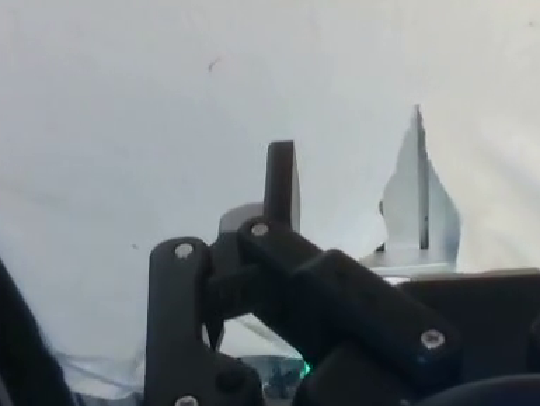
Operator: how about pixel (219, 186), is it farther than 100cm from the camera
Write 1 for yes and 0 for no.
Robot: 0
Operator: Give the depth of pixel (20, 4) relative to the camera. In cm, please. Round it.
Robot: Approx. 61cm.
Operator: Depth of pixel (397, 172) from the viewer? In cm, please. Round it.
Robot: Approx. 69cm.
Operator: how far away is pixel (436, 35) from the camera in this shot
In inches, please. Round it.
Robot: Approx. 24in.
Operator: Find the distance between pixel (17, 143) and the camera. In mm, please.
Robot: Approx. 693mm.
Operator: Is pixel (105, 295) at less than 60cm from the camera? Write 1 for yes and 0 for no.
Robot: 0
